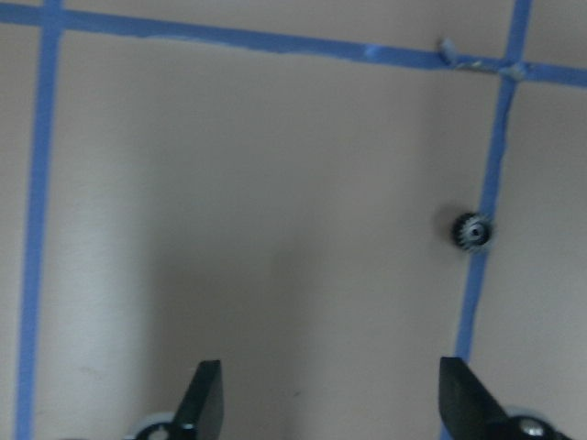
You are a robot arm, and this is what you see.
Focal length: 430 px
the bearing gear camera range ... 24.5 centimetres
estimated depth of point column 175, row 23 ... 22.5 centimetres
